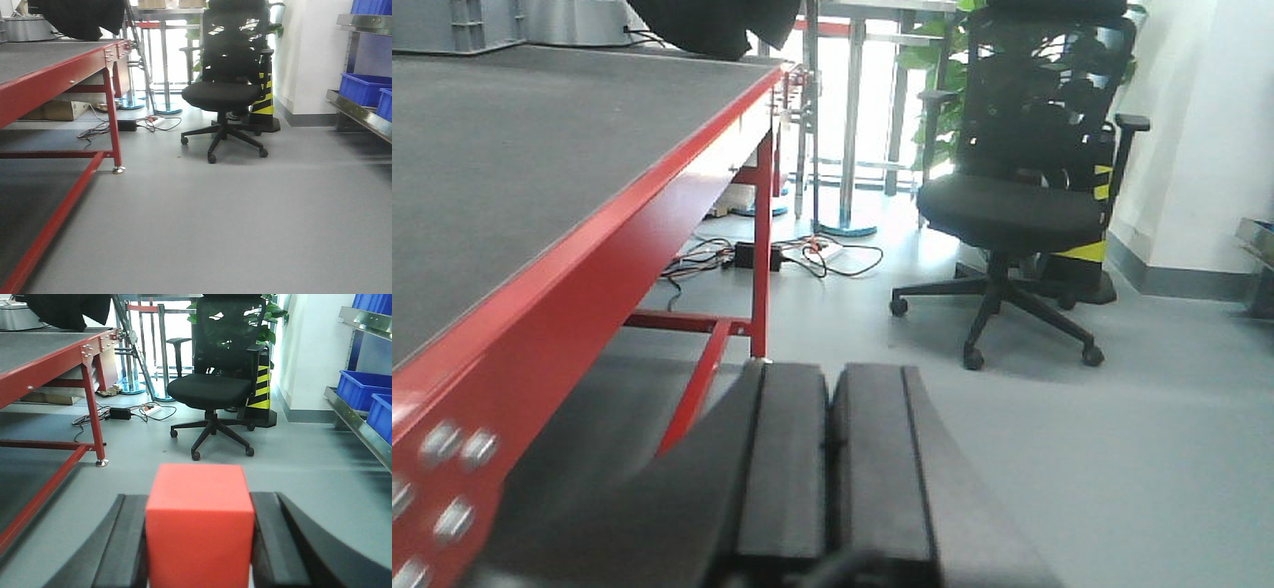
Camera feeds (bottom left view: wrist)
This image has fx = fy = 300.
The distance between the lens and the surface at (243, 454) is 2.01m.
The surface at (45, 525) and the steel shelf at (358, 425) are 1.66m apart.
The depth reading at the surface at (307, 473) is 1.81m.
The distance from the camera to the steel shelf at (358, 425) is 1.63m.
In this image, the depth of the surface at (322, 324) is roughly 2.12m.
